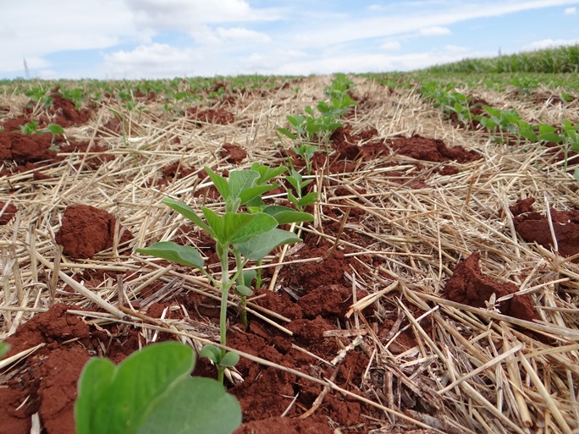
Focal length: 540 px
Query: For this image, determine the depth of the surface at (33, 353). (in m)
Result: Roughly 0.367 m
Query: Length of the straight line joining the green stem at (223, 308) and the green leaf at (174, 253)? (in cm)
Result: Roughly 4.8 cm
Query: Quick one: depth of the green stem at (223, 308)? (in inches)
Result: Roughly 14.0 in
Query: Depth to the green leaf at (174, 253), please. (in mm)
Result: Roughly 351 mm
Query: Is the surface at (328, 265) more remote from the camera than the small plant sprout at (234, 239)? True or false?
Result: True
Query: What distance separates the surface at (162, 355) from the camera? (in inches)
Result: Roughly 8.6 in
